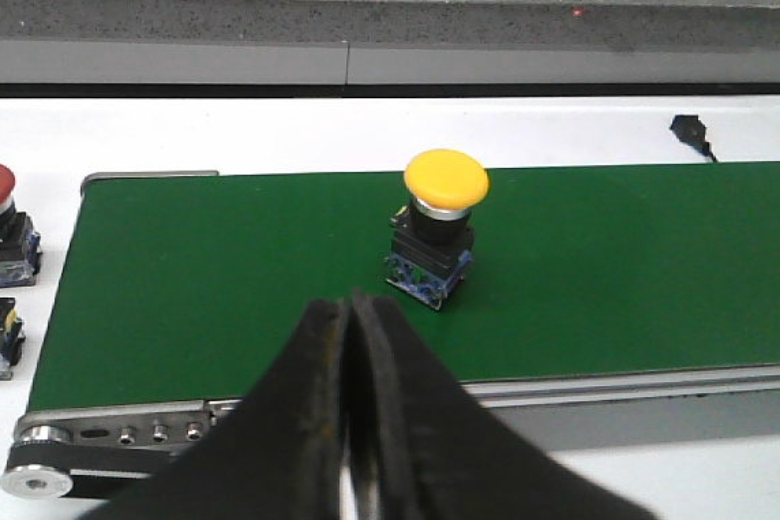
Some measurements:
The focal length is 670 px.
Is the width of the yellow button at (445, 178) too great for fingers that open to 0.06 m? No
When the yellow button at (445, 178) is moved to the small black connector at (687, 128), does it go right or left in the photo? right
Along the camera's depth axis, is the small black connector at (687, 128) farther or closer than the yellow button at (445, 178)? farther
